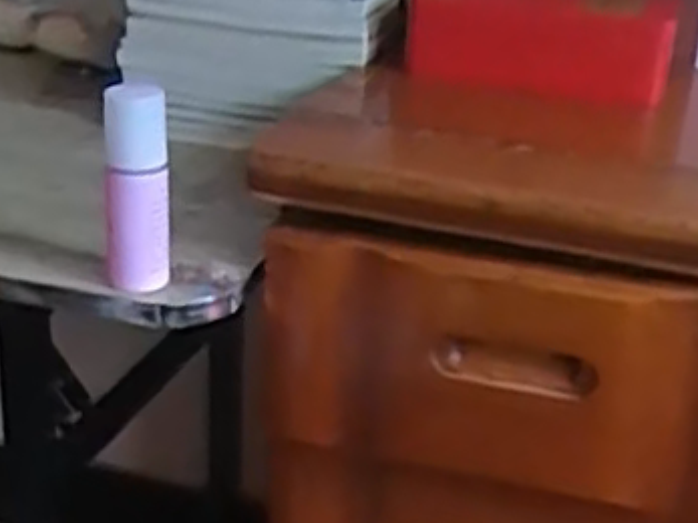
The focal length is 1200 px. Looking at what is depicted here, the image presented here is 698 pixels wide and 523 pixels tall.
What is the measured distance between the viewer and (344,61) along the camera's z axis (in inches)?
39.77

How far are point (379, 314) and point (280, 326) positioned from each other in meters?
0.08

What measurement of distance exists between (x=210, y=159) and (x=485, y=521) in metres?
0.41

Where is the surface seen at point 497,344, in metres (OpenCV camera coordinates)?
(0.095, 0.053, 0.770)

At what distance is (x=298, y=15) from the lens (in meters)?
1.00

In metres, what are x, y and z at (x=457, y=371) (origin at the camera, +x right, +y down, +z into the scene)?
(0.071, 0.072, 0.787)

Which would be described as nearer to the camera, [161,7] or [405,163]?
[405,163]

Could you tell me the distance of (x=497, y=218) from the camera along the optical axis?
29.81 inches

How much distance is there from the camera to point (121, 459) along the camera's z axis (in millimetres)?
1634

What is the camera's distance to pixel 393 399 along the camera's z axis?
814 millimetres

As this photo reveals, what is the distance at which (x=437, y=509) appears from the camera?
86.8 centimetres

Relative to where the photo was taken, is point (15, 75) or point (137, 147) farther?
point (15, 75)

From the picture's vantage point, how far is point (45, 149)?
3.460 ft

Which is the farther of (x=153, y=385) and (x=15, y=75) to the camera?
(x=15, y=75)

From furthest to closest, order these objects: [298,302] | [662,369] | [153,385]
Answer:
[153,385] > [298,302] > [662,369]

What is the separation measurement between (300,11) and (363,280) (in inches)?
12.20

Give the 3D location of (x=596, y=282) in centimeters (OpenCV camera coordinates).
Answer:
(14.9, 1.3, 72.8)

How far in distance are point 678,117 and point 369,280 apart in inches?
18.44

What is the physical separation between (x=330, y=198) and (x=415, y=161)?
7.7cm

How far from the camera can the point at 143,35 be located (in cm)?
105.3

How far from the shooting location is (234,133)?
3.492 feet

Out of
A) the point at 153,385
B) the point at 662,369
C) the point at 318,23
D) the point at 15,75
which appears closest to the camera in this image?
the point at 662,369

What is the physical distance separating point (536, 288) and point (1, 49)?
0.80 metres
